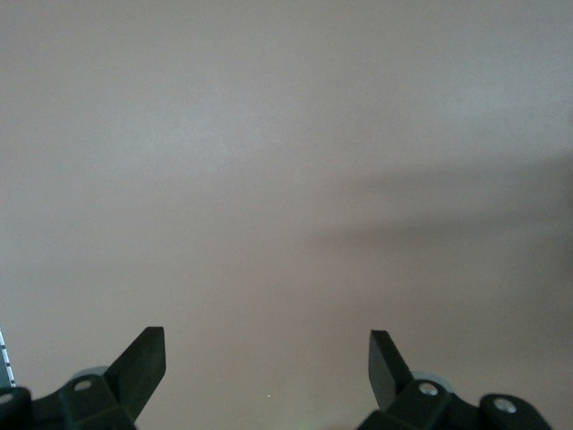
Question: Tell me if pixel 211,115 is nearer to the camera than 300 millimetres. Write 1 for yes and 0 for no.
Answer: 0

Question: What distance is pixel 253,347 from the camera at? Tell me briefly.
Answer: Around 661 millimetres.

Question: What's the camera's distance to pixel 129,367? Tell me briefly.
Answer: About 120 millimetres from the camera.

